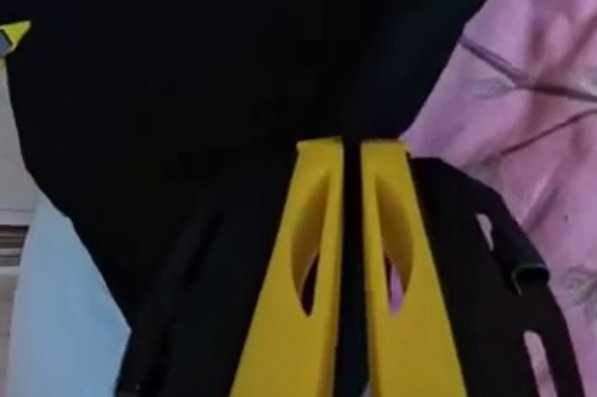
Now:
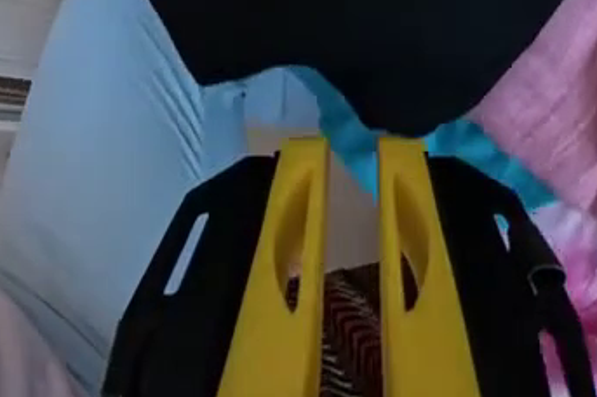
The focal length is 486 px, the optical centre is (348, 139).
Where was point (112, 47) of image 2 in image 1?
[80, 310]
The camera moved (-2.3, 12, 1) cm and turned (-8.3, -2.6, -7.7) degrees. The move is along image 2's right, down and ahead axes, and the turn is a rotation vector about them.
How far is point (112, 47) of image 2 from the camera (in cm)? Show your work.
Match in image 1: (80, 310)
Lens distortion: too large to triangulate
Estimated depth ≈ 33.0 cm
